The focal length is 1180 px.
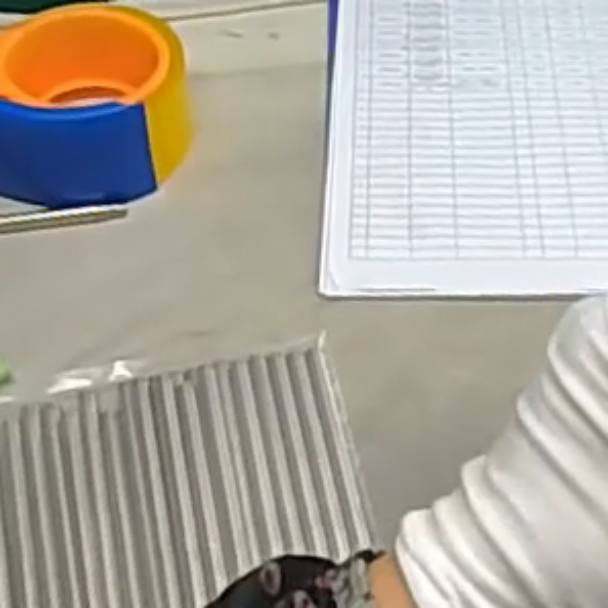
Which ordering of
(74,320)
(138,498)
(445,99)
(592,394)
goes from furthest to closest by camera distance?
1. (445,99)
2. (74,320)
3. (138,498)
4. (592,394)

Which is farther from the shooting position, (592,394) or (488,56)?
(488,56)

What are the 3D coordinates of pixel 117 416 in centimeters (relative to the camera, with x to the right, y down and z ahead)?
(-7.4, 4.4, 49.5)

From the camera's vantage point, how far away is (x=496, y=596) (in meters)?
0.265

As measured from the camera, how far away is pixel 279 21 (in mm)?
649

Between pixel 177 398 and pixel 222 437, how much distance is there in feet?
0.085

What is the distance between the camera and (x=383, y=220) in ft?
1.796

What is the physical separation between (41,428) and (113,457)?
1.34 inches

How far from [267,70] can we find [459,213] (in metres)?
0.142

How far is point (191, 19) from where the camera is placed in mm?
650

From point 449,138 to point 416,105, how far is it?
28 mm

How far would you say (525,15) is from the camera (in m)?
0.626

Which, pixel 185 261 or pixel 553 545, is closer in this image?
pixel 553 545

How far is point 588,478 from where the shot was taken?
25.6 cm

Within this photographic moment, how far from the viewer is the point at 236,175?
577 mm

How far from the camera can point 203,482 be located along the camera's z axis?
47.0 cm

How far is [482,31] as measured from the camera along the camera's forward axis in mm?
619

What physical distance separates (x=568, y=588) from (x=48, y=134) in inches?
14.10

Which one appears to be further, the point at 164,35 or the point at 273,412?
the point at 164,35

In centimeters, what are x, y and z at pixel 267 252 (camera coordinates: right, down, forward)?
(-1.6, -2.4, 54.3)

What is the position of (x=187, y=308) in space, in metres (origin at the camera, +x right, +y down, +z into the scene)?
(-0.050, 0.001, 0.527)

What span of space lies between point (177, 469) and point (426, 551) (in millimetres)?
214

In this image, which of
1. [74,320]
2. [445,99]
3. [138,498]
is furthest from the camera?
[445,99]
